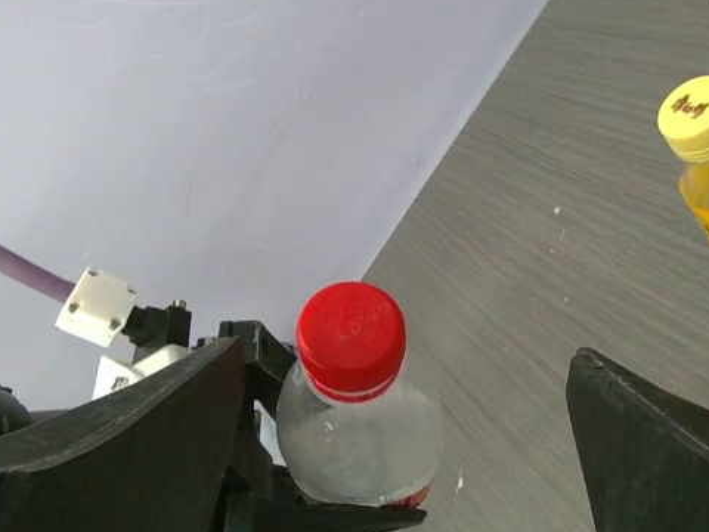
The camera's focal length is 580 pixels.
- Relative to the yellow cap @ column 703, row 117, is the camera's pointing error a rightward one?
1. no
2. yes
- 1
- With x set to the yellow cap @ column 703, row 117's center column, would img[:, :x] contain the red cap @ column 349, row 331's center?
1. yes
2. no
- 1
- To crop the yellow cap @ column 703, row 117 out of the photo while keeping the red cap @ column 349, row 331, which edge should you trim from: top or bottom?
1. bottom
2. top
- 2
